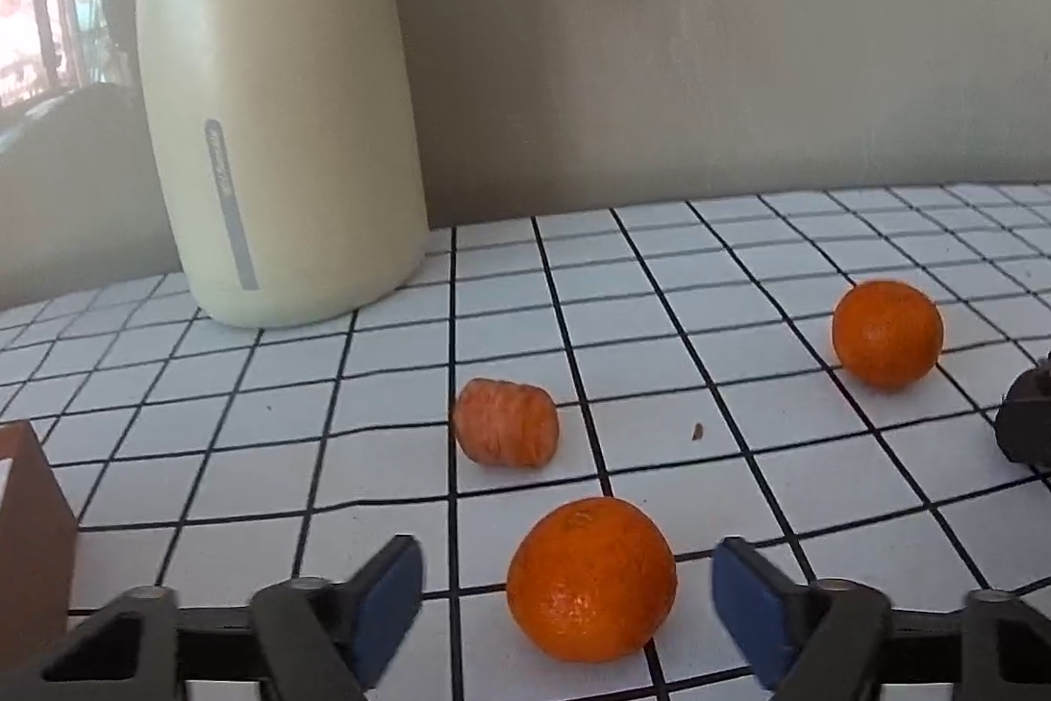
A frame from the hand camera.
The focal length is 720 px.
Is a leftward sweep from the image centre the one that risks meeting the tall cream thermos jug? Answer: Yes.
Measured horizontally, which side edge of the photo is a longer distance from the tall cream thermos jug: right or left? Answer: Right.
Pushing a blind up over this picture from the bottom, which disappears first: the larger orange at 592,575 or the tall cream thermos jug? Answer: The larger orange.
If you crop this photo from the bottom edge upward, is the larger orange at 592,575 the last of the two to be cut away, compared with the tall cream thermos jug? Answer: No.
